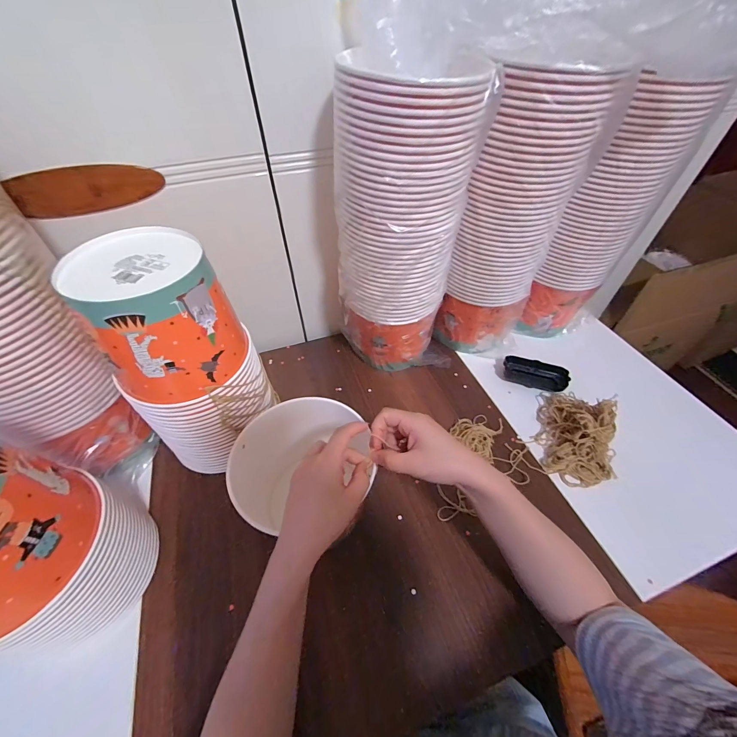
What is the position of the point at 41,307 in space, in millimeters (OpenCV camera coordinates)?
(-336, -63, 338)

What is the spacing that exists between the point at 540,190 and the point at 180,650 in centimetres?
68.6

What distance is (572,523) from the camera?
46.8cm

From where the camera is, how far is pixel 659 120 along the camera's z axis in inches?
15.71

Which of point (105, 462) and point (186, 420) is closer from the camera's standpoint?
point (186, 420)

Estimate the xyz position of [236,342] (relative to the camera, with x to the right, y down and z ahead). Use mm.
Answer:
(-160, -31, 398)

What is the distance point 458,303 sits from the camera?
1.881 ft

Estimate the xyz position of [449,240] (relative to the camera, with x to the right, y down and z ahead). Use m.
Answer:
(0.109, -0.173, 0.445)

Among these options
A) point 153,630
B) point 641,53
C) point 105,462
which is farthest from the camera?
point 105,462

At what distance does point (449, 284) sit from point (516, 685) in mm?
590

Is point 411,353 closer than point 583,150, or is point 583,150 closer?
point 583,150

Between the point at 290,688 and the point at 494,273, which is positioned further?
the point at 494,273

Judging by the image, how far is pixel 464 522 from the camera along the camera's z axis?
0.455 m

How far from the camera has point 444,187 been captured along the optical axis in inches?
14.68

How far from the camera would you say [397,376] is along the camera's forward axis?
63.4 centimetres

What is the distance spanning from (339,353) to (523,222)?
0.387 metres

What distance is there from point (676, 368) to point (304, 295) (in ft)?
7.804

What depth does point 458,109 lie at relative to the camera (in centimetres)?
31.2

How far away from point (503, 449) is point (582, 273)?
331 millimetres

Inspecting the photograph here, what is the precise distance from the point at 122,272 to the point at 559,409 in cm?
63.0

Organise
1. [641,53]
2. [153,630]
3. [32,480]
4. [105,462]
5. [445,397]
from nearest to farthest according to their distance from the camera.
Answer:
1. [32,480]
2. [641,53]
3. [153,630]
4. [105,462]
5. [445,397]

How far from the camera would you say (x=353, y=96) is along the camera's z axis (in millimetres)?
323

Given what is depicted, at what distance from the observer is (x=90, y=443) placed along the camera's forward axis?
1.376 ft
